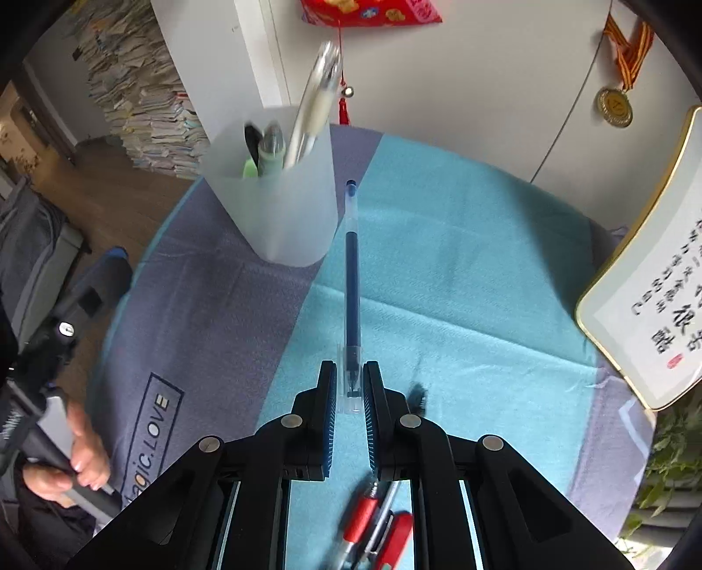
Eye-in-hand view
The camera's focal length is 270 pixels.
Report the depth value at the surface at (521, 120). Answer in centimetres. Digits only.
29.7

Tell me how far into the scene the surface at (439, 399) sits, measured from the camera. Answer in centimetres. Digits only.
16.0

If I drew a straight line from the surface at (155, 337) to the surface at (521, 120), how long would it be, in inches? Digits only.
21.8

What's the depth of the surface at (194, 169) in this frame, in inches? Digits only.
35.3

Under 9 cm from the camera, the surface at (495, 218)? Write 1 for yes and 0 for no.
0

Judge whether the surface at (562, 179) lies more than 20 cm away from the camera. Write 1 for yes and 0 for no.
1

